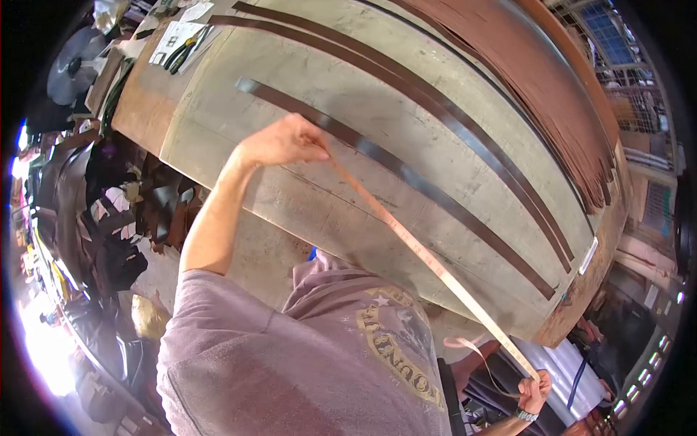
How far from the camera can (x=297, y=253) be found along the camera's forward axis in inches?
53.77

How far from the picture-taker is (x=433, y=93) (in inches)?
15.63

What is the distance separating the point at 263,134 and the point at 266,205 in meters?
0.20

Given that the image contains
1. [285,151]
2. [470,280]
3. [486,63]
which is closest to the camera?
[285,151]

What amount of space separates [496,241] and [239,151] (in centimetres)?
61.7

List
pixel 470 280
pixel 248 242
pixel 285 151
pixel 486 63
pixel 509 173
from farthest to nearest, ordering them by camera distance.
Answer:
1. pixel 248 242
2. pixel 470 280
3. pixel 509 173
4. pixel 486 63
5. pixel 285 151

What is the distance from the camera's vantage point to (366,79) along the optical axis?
0.38m

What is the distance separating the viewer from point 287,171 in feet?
1.42

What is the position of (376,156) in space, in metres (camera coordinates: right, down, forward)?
(0.052, -0.142, 0.435)

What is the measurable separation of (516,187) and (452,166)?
0.22 metres

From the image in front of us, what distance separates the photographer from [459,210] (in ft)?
1.57

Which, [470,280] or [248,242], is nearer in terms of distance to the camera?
[470,280]

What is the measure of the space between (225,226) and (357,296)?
0.794ft

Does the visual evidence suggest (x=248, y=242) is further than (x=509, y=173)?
Yes

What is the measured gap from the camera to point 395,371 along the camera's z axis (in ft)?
0.66

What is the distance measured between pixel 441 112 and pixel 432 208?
0.22 m

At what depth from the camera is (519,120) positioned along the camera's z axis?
16.20 inches

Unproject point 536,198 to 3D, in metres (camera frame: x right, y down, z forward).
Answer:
(0.535, -0.080, 0.476)

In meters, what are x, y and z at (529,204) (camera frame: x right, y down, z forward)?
(0.505, -0.061, 0.483)

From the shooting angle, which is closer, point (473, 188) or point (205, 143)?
point (205, 143)

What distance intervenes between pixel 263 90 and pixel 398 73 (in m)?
0.28

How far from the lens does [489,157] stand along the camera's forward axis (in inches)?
17.44

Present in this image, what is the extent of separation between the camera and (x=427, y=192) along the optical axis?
464 mm
